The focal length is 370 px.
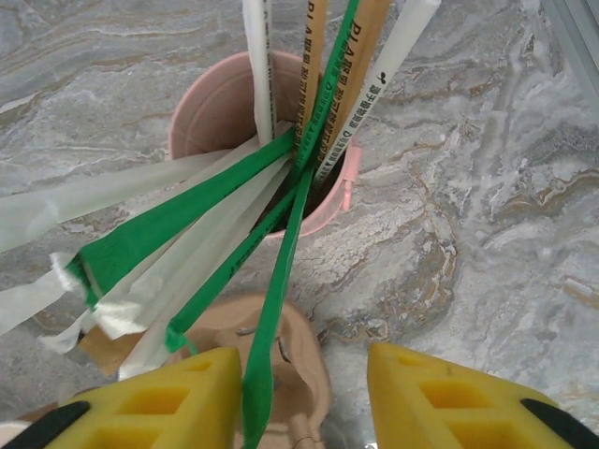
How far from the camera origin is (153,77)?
12.32 inches

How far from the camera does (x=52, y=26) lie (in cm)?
32.6

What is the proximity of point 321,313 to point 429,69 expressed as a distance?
0.695ft

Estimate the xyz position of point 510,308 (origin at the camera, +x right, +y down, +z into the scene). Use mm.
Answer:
(158, 63, 273)

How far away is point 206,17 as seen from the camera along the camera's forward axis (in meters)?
0.311

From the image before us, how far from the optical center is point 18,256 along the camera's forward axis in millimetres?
318

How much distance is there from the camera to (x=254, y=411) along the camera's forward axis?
8.8 centimetres

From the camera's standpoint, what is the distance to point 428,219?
0.283 m

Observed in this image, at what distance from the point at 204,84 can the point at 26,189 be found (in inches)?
9.32

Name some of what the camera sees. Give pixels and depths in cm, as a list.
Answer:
- green straw (267, 347): 9.8 cm

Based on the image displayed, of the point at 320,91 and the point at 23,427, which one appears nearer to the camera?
the point at 320,91

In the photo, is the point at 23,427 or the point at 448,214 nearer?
the point at 23,427

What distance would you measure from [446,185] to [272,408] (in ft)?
0.695

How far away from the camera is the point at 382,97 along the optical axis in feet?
0.956

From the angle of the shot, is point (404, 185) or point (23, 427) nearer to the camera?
point (23, 427)

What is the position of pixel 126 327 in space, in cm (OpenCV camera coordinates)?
(-4.8, 2.8, 10.0)

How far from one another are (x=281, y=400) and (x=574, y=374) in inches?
8.53

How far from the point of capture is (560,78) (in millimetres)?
278
